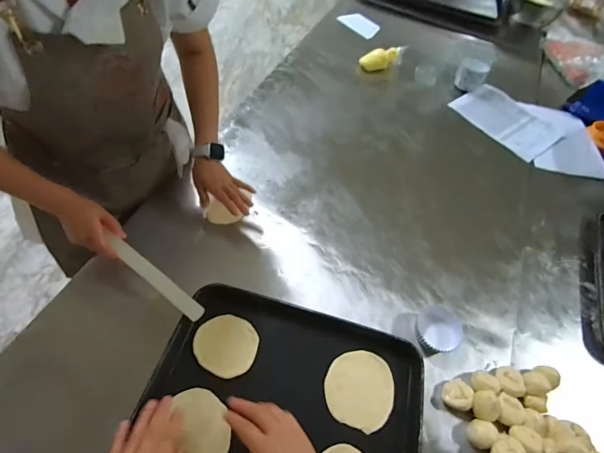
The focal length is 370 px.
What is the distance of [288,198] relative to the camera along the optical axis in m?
0.832

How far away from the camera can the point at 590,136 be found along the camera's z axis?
1.049m

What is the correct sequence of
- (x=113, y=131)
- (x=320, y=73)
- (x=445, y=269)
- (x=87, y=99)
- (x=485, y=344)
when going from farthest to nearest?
(x=320, y=73) → (x=445, y=269) → (x=485, y=344) → (x=113, y=131) → (x=87, y=99)

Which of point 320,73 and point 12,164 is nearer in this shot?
point 12,164

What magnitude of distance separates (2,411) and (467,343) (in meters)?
0.760

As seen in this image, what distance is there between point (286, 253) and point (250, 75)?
69.38 inches

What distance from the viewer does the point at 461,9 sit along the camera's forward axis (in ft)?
4.794

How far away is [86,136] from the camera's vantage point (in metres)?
0.611

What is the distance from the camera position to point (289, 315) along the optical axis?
0.624 metres

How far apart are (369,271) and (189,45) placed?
1.851 ft

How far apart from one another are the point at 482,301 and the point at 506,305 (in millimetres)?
51

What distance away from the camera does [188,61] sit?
707mm

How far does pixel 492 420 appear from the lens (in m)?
0.596

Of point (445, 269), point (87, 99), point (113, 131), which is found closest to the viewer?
point (87, 99)

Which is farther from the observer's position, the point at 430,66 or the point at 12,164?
the point at 430,66

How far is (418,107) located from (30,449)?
1.152 meters

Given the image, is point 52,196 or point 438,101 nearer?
point 52,196

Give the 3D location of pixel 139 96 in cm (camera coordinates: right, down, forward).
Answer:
(-26.7, -21.4, 60.2)

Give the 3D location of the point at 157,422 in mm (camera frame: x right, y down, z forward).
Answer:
(-186, 253, 472)

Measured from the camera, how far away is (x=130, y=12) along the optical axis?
0.519m

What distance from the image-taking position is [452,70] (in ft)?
3.815

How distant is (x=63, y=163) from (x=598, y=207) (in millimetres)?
1304

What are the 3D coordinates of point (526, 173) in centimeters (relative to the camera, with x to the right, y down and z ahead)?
(57.5, -13.5, 93.8)
